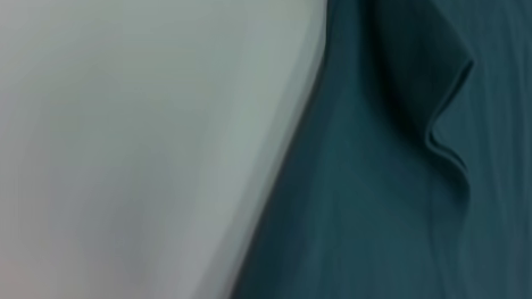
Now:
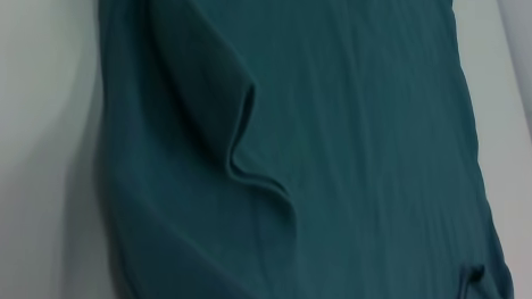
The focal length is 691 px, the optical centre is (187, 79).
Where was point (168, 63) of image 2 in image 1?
[385, 34]
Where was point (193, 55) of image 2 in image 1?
[414, 29]
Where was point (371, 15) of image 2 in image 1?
out of view
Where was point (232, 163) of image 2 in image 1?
[431, 132]
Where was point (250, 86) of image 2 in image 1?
[469, 62]
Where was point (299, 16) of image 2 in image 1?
[482, 24]
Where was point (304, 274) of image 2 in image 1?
[462, 256]
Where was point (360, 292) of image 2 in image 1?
[505, 290]
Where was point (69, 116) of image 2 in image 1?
[303, 62]
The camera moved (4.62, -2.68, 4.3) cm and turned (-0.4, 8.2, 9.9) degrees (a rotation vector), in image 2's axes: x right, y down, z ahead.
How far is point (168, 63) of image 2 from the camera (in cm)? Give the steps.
Match in image 1: (385, 34)
Lens distortion: small
Without the rotation = (385, 34) rotated by (0.4, -8.2, -9.9) degrees = (271, 6)
Parallax in x = 271 - 168 = 103 px
Pixels from centre = 271 - 187 = 84 px
Depth = (focal length * move right - pixels from centre * move ahead) / parallax = (691 * 4.62 - 84 * 4.3) / 103 = (3192.42 - 361.2) / 103 = 2831.22 / 103 = 27.5 cm
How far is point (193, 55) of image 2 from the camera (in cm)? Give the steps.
Match in image 1: (414, 29)
Lens distortion: small
Without the rotation = (414, 29) rotated by (0.4, -8.2, -9.9) degrees = (297, -3)
Parallax in x = 297 - 193 = 104 px
Pixels from centre = 297 - 187 = 110 px
Depth = (focal length * move right - pixels from centre * move ahead) / parallax = (691 * 4.62 - 110 * 4.3) / 104 = (3192.42 - 473) / 104 = 2719.42 / 104 = 26.1 cm
